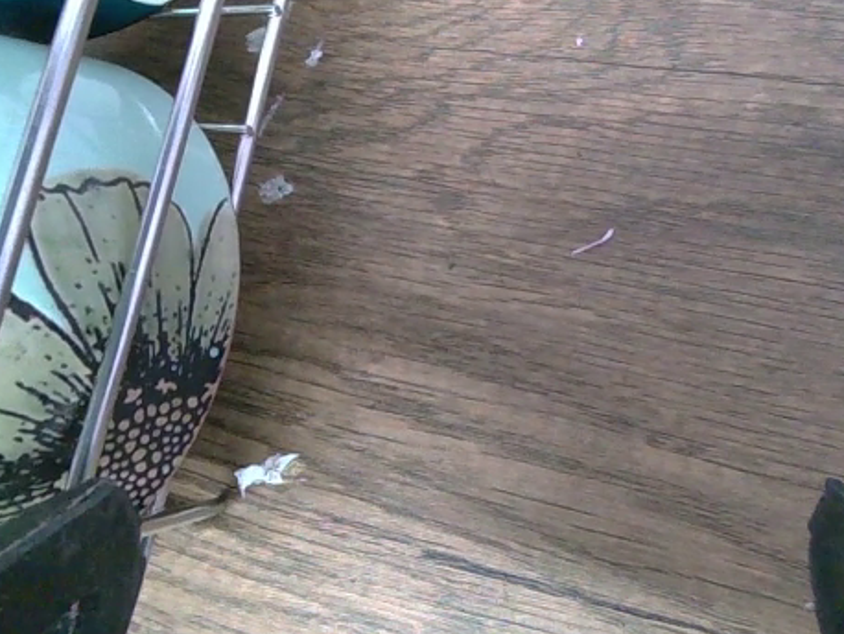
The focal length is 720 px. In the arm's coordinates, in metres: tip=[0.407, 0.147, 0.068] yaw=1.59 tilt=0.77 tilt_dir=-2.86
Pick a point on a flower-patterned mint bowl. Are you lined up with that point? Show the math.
Flower-patterned mint bowl: pixel (43, 306)
Spot straight below the gripper: (536, 515)
Error right in the image ~ -0.065 m
Error up in the image ~ 0.031 m
Image right, in the arm's axes = (cos(yaw), sin(yaw)) = (cos(1.59), sin(1.59)) = (-0.019, 1.000)
Image up, in the arm's axes = (-sin(yaw), cos(yaw)) = (-1.000, -0.019)
Move = error right * image right + error up * image up = -0.065 * (-0.019, 1.000) + 0.031 * (-1.000, -0.019) = (-0.030, -0.066) m
Target = tip + move = (0.407, 0.147) + (-0.030, -0.066) = (0.377, 0.081) m
Length of the move = sqrt((-0.030)**2 + (-0.066)**2) = 0.072 m
Lined up (within 0.02 m)? 0.072 >= 0.02, so no
